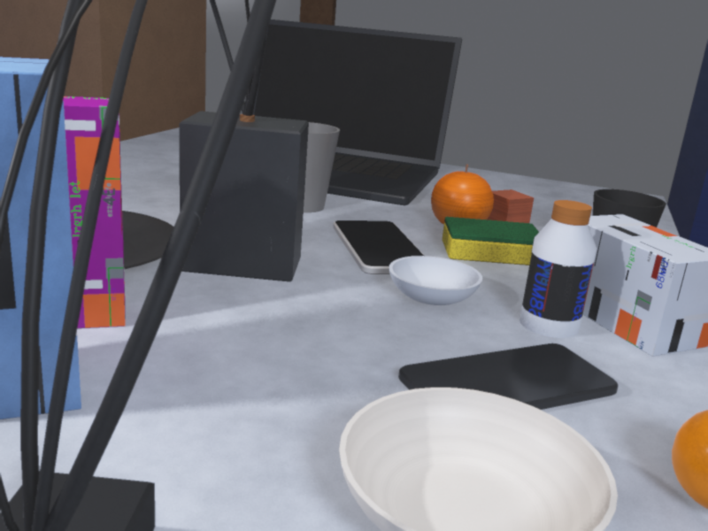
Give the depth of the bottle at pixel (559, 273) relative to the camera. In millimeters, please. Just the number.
563

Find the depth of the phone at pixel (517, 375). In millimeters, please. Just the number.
496

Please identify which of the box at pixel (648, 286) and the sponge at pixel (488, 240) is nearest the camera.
box

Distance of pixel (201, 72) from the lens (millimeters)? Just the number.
2658

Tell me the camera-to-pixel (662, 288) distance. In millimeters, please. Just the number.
548

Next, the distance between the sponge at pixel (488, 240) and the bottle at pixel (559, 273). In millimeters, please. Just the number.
178

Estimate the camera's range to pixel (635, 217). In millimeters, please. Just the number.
706

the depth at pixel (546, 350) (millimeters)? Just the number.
538

